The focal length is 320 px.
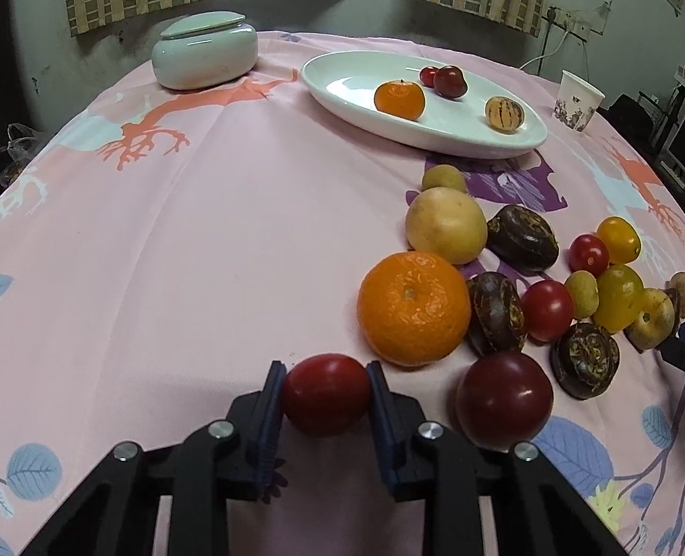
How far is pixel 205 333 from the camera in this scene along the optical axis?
5.18 inches

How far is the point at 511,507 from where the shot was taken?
5.2 cm

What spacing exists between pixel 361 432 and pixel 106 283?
0.484 feet

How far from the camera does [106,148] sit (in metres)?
0.215

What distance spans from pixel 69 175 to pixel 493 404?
1.066 ft

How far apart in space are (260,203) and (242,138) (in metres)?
0.084

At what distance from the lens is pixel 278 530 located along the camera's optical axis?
0.286ft

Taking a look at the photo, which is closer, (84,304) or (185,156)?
(84,304)

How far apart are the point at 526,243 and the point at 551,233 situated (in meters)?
0.027

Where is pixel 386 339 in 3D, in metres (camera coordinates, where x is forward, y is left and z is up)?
(0.113, -0.016, -0.022)

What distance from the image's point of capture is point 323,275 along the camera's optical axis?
158mm

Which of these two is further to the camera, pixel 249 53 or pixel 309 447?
pixel 249 53

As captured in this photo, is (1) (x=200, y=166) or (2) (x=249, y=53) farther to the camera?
(2) (x=249, y=53)

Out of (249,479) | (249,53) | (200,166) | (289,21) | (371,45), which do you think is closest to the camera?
(249,479)

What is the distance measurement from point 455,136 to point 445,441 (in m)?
0.196

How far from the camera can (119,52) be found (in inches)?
27.89

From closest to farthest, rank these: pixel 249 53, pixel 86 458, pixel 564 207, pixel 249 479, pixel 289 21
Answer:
1. pixel 249 479
2. pixel 86 458
3. pixel 564 207
4. pixel 249 53
5. pixel 289 21

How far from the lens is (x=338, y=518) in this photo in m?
0.093

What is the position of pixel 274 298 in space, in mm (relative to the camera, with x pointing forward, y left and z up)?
(147, 31, -9)

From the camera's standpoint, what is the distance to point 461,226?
6.09 inches

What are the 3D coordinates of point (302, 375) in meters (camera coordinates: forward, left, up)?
(0.101, 0.013, -0.032)

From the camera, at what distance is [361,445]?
0.111 metres

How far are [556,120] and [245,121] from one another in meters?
0.423
